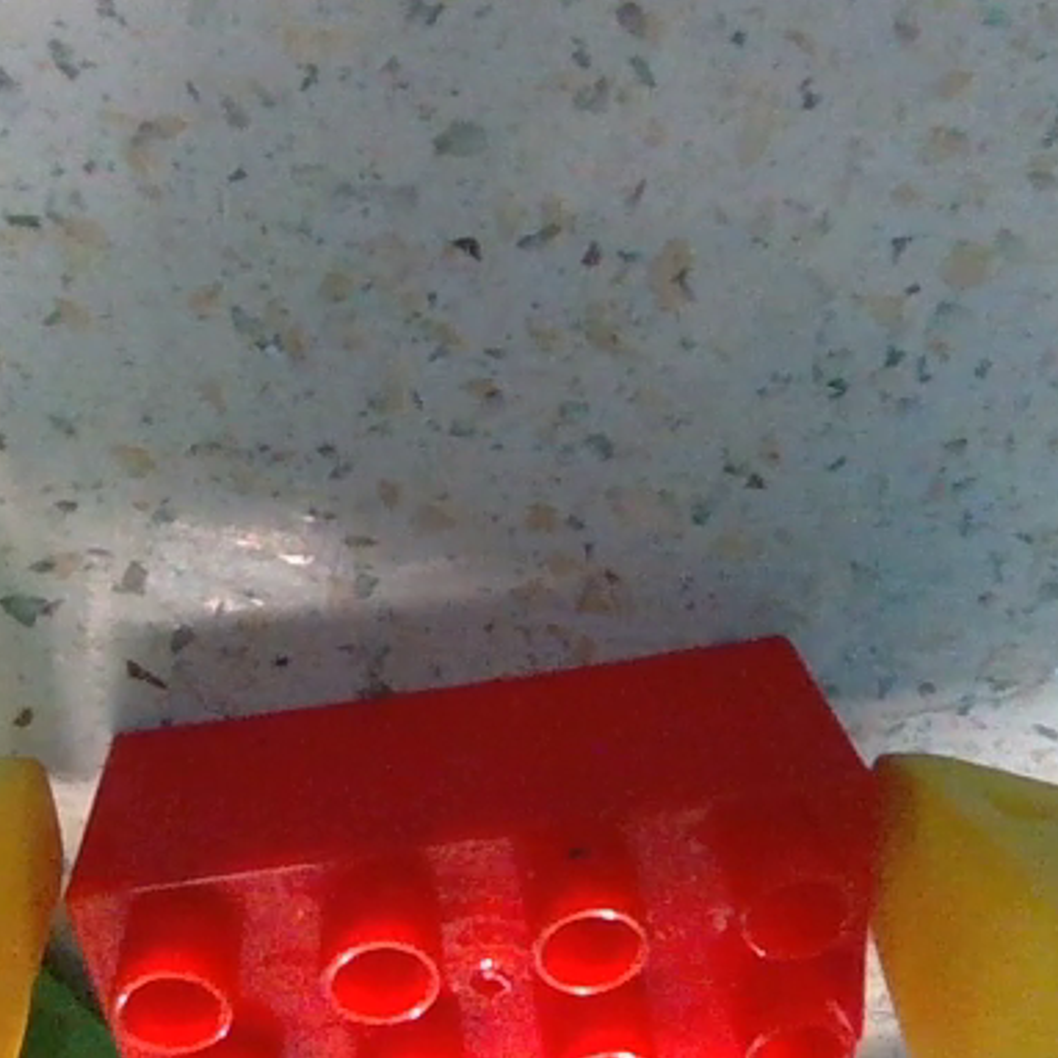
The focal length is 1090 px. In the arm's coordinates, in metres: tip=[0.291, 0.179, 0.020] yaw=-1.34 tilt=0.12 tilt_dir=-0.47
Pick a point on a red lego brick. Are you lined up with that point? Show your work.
Red lego brick: at (606, 863)
Going straight down, the gripper lands at: (456, 813)
Gap right in the picture ≈ 0.011 m
Gap up in the picture ≈ 0.002 m
Picture right, in the arm's axes = (cos(yaw), sin(yaw)) = (cos(-1.34), sin(-1.34)) = (0.229, -0.973)
Picture up, in the arm's axes = (-sin(yaw), cos(yaw)) = (0.973, 0.229)
Move = gap right × picture right + gap up × picture up = 0.011 × (0.229, -0.973) + 0.002 × (0.973, 0.229) = (0.004, -0.010) m
Goal = tip + move = (0.291, 0.179) + (0.004, -0.010) = (0.295, 0.169) m
Distance to move = √(0.004² + (-0.010)²) = 0.011 m
Lined up (within 0.02 m)? 0.011 < 0.02, so yes
